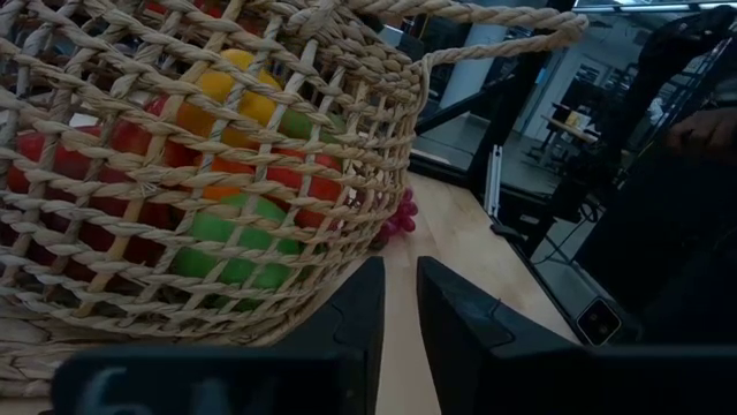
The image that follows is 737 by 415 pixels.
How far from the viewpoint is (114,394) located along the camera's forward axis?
0.111 ft

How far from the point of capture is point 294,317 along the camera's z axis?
285 mm

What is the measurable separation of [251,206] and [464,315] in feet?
0.520

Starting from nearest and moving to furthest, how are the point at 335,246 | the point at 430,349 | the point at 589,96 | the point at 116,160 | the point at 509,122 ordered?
the point at 430,349
the point at 116,160
the point at 335,246
the point at 509,122
the point at 589,96

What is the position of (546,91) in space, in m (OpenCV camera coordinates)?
(2.228, -1.527, 4.728)

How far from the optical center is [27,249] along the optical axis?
0.605 feet

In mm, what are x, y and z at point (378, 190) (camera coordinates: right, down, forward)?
(5, -15, 272)

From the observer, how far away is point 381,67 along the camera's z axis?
248mm

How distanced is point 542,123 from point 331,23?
5151 millimetres

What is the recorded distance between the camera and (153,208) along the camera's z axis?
18.9 cm

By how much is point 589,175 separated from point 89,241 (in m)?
0.866

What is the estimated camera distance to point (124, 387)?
0.034 meters

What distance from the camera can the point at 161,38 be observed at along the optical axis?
0.583 ft

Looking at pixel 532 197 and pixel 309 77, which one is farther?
pixel 532 197

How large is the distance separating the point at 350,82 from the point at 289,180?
7.6 cm

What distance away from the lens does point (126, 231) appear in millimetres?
180

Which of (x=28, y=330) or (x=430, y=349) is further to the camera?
(x=28, y=330)

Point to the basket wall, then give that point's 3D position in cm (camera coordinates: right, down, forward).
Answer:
(207, 173), at (-8.2, -1.9, 18.5)
